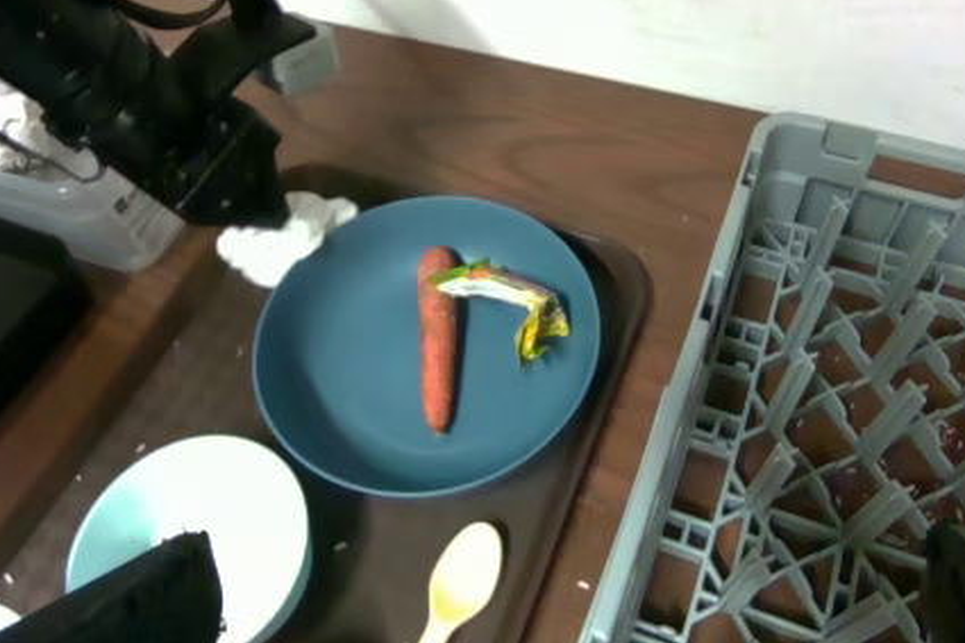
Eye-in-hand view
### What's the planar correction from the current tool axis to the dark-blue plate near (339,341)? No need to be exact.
141 mm to the left, then 135 mm down.

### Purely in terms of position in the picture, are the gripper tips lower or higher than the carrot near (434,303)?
Lower.

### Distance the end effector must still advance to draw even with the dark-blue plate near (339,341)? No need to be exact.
351 mm.

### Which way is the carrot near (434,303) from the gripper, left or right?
Left.

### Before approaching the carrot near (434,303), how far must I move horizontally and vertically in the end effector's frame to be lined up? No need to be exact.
78 mm to the left, then 108 mm down.

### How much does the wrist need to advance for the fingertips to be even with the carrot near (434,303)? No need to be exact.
351 mm.

